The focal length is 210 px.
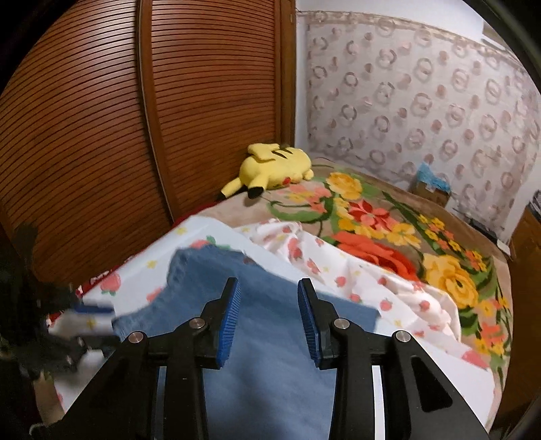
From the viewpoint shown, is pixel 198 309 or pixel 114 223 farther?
pixel 114 223

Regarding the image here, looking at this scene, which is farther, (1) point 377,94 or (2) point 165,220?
(1) point 377,94

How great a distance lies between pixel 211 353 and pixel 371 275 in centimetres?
54.2

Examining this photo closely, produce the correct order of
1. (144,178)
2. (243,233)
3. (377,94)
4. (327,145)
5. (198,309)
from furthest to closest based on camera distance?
(327,145)
(377,94)
(144,178)
(243,233)
(198,309)

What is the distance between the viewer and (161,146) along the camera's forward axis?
2.213 ft

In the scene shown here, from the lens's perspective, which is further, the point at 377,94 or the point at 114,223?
the point at 377,94

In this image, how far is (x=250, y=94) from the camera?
2.821ft

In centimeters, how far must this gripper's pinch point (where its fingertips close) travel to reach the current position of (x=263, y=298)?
11.4

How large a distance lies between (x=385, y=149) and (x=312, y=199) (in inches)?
42.46

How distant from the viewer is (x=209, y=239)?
1.217 ft

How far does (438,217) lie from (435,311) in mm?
673

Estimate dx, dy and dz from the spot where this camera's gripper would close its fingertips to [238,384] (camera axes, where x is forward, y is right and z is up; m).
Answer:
(0.042, -0.030, -0.111)

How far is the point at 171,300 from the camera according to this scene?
0.24 m

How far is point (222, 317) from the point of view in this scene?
0.09 m

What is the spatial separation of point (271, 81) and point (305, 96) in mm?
990

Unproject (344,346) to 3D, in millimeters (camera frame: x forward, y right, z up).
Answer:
(68, 28, -41)

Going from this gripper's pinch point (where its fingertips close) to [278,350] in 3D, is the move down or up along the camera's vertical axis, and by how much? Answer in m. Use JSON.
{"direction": "down", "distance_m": 0.087}

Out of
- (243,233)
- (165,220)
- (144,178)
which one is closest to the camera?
(243,233)

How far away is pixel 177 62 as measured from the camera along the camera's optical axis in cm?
53.8

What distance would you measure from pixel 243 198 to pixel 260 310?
658 millimetres

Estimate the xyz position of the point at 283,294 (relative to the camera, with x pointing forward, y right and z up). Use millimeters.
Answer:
(235, 18, -68)

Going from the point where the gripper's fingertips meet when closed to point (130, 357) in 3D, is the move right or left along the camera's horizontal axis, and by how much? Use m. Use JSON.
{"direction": "left", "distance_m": 0.050}

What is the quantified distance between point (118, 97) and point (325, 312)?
0.82 meters

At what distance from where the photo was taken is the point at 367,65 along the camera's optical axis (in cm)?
113.9

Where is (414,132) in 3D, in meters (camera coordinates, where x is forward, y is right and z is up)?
(1.199, 1.105, 0.773)

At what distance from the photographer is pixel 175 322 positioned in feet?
0.71

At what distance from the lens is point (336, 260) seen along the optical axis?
567 millimetres
